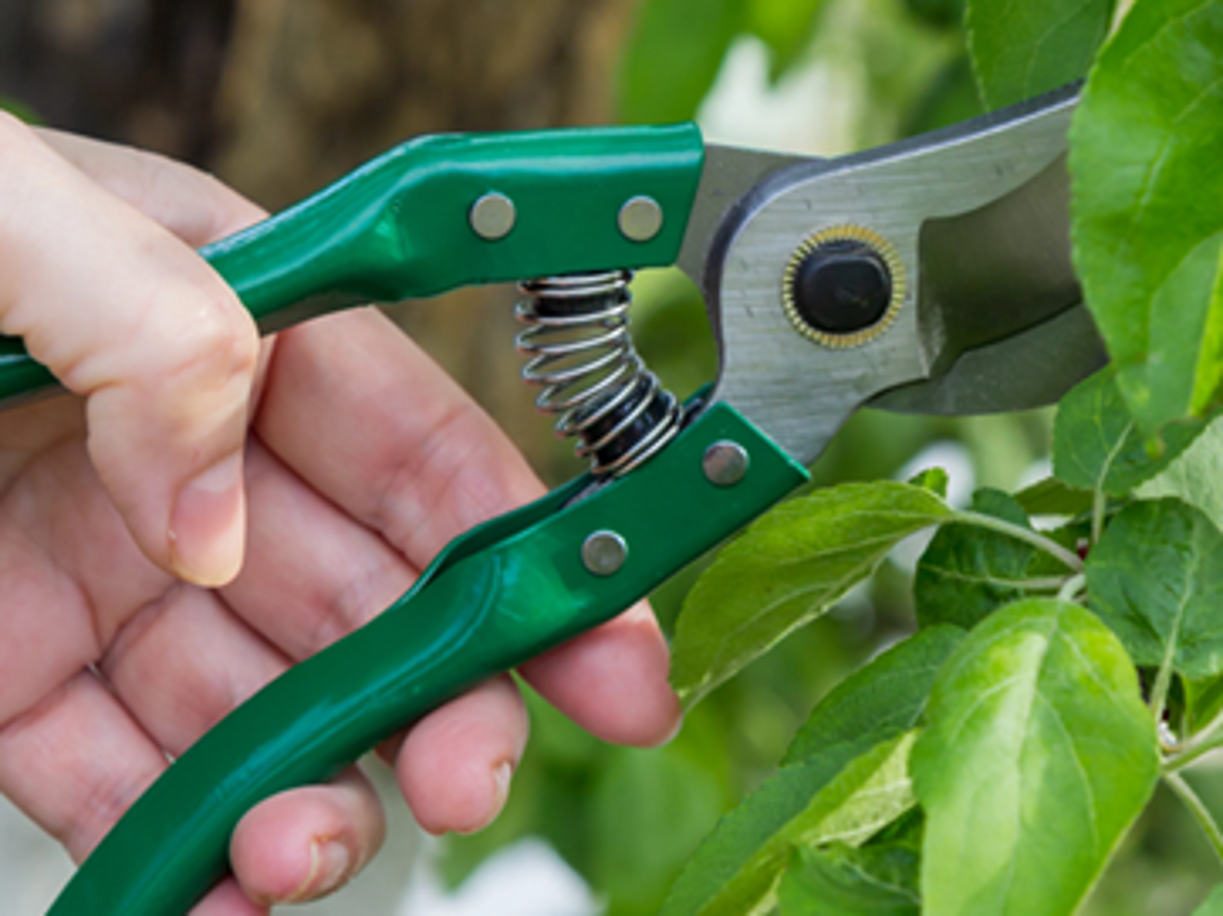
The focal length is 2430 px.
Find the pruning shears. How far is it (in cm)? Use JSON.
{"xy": [548, 566], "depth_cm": 29.3}
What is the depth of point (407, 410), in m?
0.355
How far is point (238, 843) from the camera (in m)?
0.296
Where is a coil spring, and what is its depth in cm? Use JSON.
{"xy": [592, 370], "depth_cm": 29.4}
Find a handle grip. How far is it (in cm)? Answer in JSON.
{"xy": [261, 268], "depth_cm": 28.0}
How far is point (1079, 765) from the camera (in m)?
0.213
